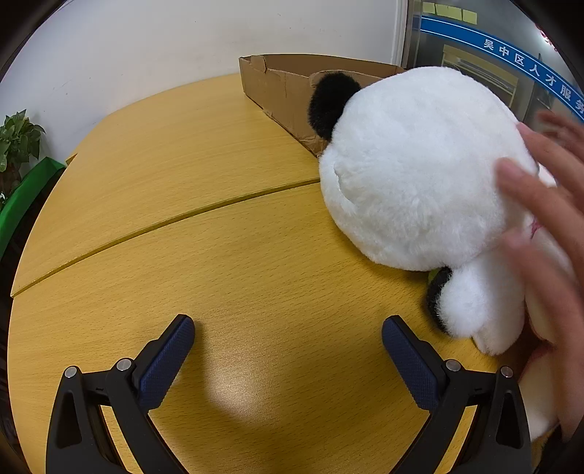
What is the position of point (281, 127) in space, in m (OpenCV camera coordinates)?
(-0.010, -0.167, 0.273)

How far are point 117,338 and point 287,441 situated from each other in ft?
0.390

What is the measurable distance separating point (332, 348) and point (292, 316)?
1.11 inches

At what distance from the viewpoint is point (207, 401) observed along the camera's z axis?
91 millimetres

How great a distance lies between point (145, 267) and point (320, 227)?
0.434 ft

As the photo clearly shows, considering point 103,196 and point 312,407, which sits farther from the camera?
point 103,196

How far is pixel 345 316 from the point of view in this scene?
0.394 feet

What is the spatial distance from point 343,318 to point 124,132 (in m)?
0.514

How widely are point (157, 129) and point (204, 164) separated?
0.208 m

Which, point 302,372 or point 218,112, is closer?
point 302,372

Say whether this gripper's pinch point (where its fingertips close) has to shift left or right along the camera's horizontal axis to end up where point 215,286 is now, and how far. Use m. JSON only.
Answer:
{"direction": "left", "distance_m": 0.044}

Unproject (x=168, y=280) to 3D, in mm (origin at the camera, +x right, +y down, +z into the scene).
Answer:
(-80, 21, 133)

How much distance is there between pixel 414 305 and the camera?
12.3cm

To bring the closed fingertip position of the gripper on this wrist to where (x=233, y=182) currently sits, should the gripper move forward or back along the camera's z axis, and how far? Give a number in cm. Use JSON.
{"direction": "forward", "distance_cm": 6.3}

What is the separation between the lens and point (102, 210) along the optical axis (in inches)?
7.10

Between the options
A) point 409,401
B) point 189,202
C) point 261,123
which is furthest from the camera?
point 261,123

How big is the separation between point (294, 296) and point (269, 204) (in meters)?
0.080

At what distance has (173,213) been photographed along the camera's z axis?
171 mm

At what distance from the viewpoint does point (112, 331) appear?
0.108 meters

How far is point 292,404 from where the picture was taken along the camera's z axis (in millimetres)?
92

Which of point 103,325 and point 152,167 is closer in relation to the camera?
point 103,325

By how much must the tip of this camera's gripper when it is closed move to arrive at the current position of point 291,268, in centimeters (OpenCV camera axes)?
(0.2, -2.3, 0.9)

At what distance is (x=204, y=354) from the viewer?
4.18 inches

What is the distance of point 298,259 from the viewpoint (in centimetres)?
14.4

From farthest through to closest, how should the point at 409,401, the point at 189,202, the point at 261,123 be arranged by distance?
the point at 261,123
the point at 189,202
the point at 409,401

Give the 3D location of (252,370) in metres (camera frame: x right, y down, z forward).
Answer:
(-0.019, 0.062, 0.103)

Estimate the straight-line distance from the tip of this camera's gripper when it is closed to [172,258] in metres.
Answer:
0.088
